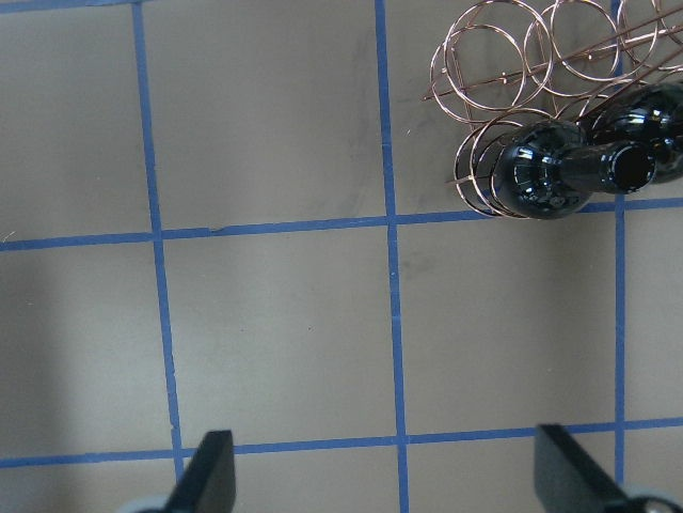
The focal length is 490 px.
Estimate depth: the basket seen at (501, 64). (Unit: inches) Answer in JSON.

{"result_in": 19.5}

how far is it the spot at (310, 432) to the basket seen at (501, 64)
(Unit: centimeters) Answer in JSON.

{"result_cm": 43.2}

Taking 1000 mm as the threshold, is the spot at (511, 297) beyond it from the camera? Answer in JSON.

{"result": false}

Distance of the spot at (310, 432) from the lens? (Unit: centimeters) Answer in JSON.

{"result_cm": 53.6}

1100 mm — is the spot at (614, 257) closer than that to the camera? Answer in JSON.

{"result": true}

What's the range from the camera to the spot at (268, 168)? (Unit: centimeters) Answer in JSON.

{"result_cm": 50.6}

